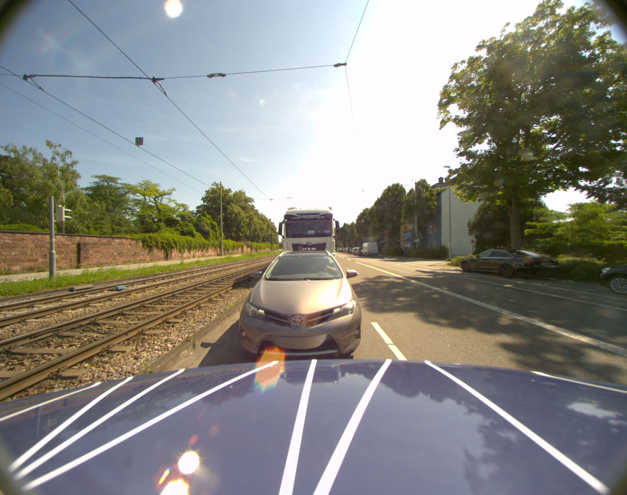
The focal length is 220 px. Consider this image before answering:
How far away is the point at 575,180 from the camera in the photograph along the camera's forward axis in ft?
39.0

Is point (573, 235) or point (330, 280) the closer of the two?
point (330, 280)

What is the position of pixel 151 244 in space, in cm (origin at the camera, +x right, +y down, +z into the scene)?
(-1420, -44, 1912)

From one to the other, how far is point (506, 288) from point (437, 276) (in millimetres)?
3447

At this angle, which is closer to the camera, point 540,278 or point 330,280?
point 330,280

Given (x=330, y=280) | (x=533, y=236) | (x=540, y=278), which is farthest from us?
(x=533, y=236)

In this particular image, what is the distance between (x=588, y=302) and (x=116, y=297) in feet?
50.2

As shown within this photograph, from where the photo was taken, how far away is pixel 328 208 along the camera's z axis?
12405 mm

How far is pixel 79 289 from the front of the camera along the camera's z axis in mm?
8020

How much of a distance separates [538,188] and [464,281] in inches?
323

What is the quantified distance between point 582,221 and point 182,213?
5268cm

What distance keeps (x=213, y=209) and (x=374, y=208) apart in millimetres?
38082

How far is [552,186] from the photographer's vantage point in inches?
530

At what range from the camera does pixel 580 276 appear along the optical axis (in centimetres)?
1007

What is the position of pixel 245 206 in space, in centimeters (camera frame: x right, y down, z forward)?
(-1899, -1205, 6036)

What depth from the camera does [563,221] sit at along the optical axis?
1568 centimetres

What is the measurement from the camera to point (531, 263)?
33.5ft

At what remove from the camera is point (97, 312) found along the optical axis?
5.92 metres

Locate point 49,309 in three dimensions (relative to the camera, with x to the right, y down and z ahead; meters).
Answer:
(-7.62, 1.71, 6.34)

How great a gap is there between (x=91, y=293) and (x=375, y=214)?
1957 inches

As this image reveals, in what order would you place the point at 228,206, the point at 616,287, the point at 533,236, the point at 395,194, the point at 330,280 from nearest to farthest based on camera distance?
the point at 330,280
the point at 616,287
the point at 533,236
the point at 395,194
the point at 228,206

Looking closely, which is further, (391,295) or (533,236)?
(533,236)

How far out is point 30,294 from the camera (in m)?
6.79
